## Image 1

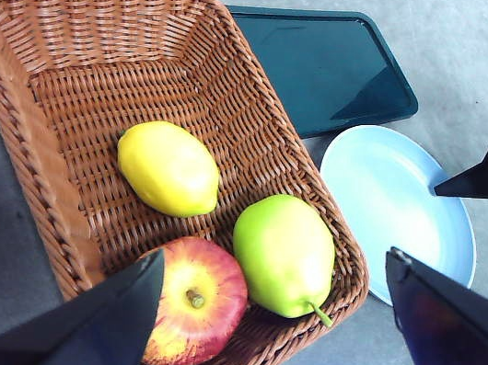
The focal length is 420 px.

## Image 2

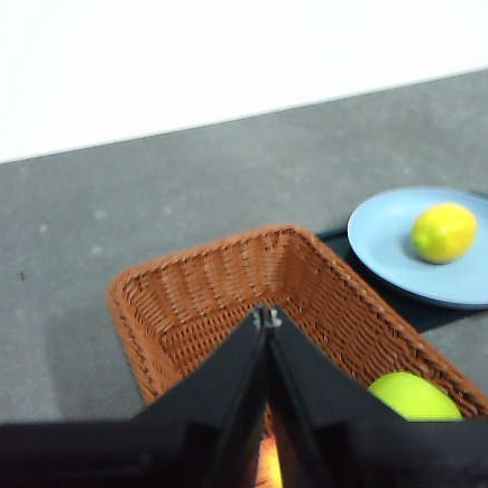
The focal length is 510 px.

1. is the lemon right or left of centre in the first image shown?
Left
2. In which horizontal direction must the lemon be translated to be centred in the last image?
Left
